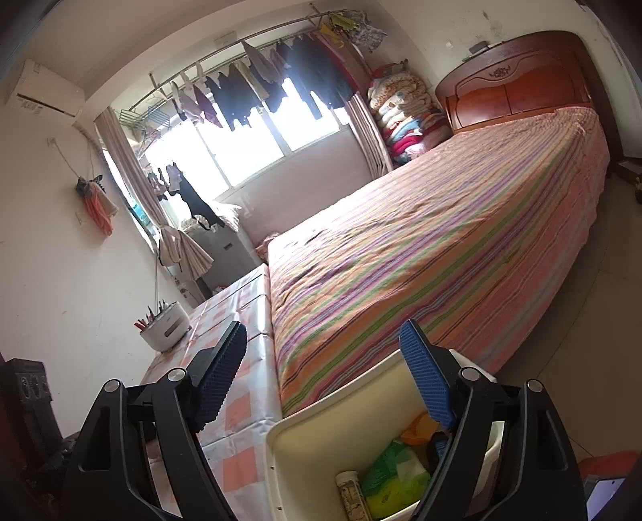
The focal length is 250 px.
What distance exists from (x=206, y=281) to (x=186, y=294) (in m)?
0.432

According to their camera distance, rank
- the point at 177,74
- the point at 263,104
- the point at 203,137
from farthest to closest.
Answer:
the point at 203,137 > the point at 263,104 > the point at 177,74

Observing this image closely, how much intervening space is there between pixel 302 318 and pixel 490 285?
0.374 m

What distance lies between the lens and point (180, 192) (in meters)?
1.771

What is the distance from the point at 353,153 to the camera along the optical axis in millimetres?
2803

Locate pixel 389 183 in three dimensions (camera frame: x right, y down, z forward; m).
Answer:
(0.363, -0.432, 1.282)

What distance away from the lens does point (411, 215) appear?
637 millimetres

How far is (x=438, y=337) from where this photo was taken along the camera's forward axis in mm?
379

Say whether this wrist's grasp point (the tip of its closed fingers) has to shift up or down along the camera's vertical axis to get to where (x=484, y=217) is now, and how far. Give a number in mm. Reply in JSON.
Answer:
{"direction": "up", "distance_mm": 127}

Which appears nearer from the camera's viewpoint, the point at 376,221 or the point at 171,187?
the point at 376,221

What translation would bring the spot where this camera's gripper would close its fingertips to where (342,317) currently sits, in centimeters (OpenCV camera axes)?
(3.0, 5.3, 26.4)

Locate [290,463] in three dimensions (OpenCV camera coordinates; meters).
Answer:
(-0.039, 0.240, 0.221)

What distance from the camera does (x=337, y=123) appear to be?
2.717 m

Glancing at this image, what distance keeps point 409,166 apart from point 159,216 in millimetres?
1890

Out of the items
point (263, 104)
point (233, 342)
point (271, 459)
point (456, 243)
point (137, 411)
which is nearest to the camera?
point (137, 411)

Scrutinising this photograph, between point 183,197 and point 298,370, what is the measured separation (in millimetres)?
1958

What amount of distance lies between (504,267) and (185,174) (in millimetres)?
2221

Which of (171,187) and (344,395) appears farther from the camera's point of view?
(171,187)

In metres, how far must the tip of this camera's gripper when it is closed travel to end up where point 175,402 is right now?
0.087

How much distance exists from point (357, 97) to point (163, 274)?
105.07 inches

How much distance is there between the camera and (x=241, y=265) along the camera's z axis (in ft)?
7.462

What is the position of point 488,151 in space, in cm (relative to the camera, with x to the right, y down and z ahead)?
(74.7, -50.2, 85.1)

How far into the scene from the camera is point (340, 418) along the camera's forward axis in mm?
249

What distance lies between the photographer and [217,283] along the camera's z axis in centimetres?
223.4

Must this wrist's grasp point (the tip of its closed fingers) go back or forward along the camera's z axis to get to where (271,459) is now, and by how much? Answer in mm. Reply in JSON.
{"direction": "forward", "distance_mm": 72}

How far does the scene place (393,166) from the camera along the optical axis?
2612 mm

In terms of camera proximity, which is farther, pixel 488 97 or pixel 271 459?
pixel 488 97
